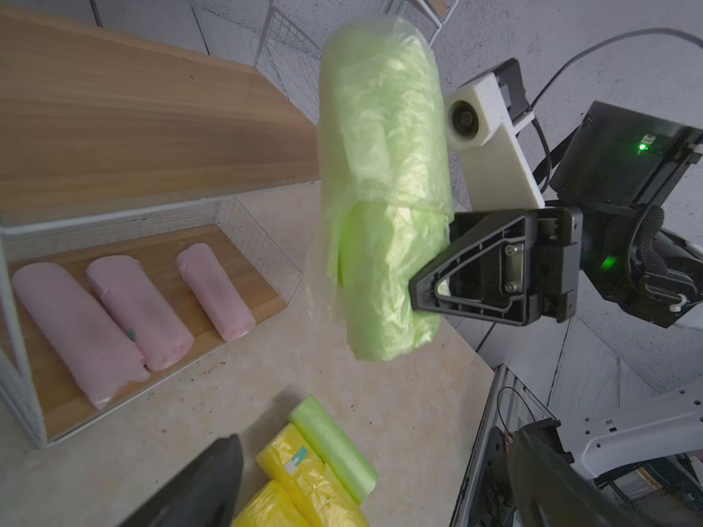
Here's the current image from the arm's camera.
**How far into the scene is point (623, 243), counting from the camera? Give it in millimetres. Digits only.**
213

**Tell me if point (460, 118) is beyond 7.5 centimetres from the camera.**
Yes

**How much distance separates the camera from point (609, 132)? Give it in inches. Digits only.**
7.4

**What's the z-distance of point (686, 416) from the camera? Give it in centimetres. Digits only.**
30.8

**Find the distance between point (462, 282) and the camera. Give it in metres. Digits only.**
0.187

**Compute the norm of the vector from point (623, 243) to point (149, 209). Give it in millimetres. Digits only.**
323

